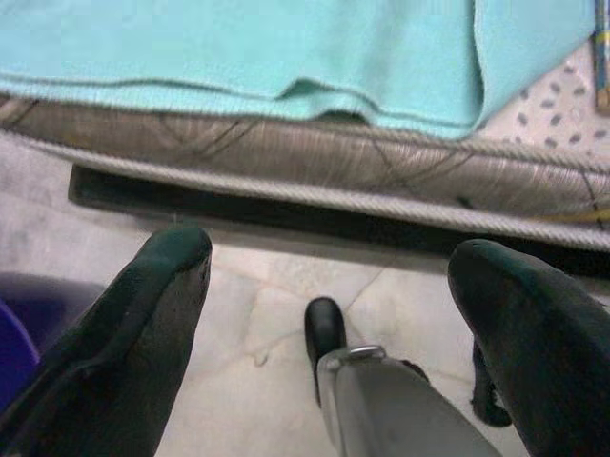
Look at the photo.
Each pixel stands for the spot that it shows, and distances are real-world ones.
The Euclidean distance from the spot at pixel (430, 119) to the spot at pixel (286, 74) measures 9.6 centimetres.
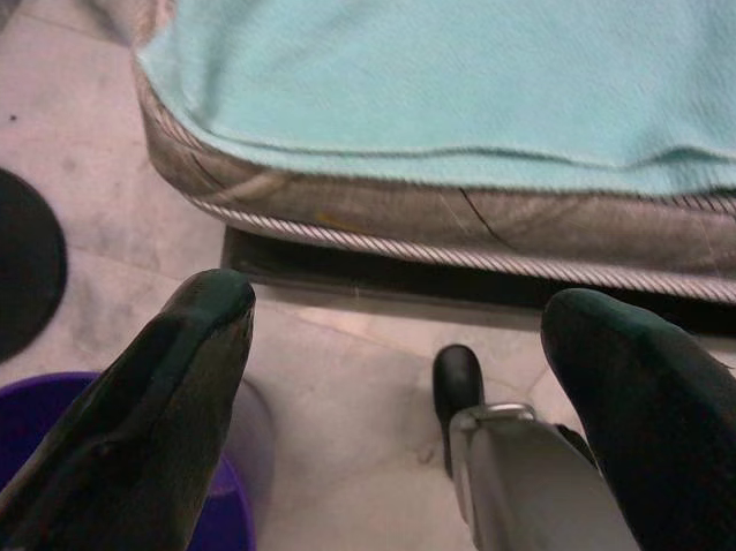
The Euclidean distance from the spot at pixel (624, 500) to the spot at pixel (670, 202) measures 20.8 centimetres.
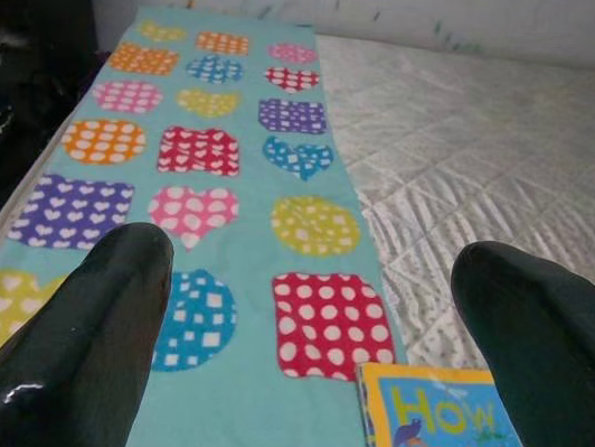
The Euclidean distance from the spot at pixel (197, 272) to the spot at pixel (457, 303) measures 48.8 centimetres.
